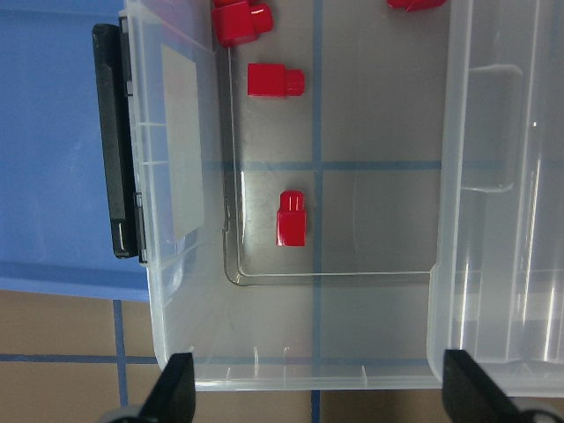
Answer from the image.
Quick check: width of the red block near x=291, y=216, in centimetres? 3.1 cm
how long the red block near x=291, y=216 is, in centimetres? 5.9 cm
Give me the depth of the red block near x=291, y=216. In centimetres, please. 42.9 cm
